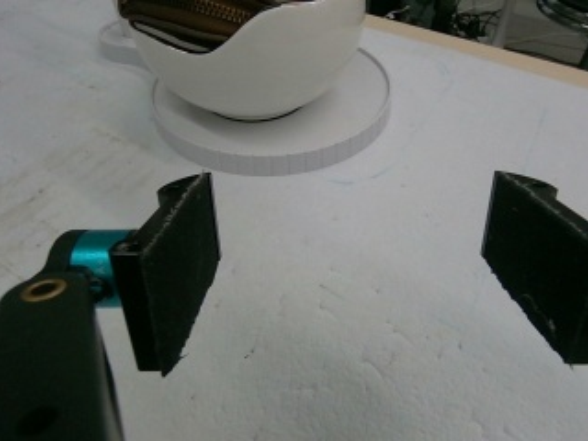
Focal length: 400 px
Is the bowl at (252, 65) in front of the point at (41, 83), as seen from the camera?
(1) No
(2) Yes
(2) Yes
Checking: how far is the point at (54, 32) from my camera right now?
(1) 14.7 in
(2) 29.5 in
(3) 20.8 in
(1) 14.7 in
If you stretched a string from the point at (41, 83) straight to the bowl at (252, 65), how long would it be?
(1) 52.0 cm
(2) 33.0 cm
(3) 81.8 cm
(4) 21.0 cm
(4) 21.0 cm
